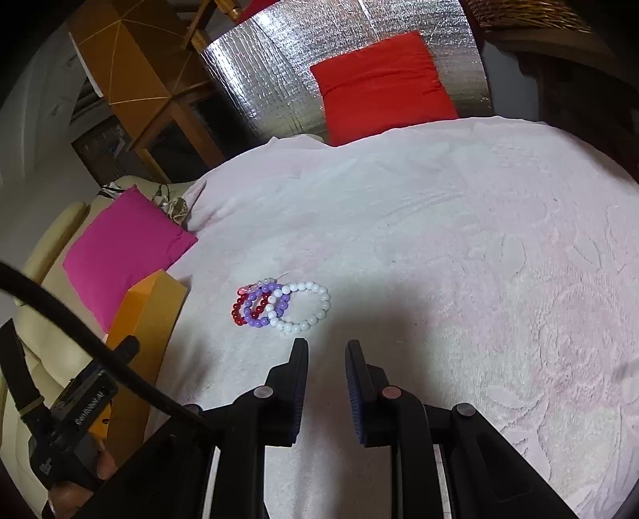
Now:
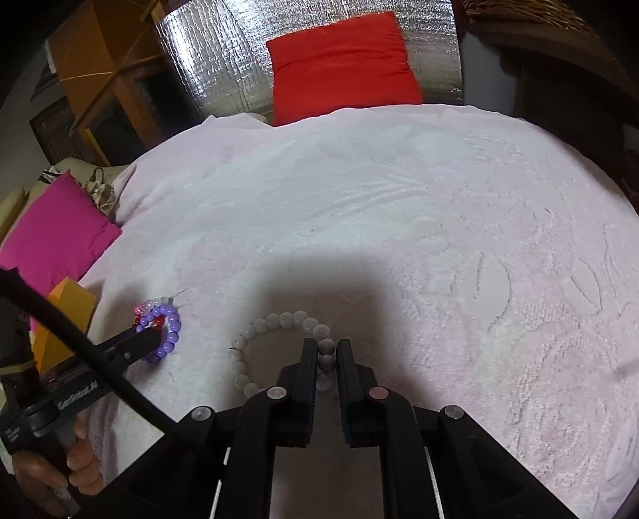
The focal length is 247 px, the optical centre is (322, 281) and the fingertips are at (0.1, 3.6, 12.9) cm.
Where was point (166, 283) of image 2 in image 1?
[267, 269]
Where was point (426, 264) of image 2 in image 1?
[466, 242]
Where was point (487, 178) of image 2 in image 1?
[508, 180]
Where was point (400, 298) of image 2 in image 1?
[451, 263]
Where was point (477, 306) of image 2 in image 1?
[502, 265]
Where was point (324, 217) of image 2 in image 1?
[395, 216]
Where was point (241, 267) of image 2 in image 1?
[337, 252]
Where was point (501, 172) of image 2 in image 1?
[520, 174]
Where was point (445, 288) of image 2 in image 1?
[480, 255]
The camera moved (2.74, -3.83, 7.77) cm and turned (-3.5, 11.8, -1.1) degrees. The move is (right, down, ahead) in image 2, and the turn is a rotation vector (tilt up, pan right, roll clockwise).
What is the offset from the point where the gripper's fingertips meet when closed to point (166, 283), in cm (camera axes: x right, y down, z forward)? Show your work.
In image 1: (267, 269)
Lens distortion: too large to triangulate
Estimated depth: about 22.3 cm
Right of the camera: about -16.6 cm
Down from the camera: about 0.2 cm
Offset = (right, down, depth) - fingertips = (-16.6, 0.2, 22.3) - (0.1, 3.6, 12.9) = (-16.7, -3.4, 9.4) cm
Would the fingertips close on that exact spot? no
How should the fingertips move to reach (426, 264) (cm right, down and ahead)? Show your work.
In image 1: (466, 242)
Lens distortion: too large to triangulate
Estimated depth: about 15.4 cm
Right of the camera: about 6.9 cm
Down from the camera: about -1.1 cm
Offset = (right, down, depth) - fingertips = (6.9, -1.1, 15.4) - (0.1, 3.6, 12.9) = (6.8, -4.7, 2.5) cm
Would the fingertips close on that exact spot? no
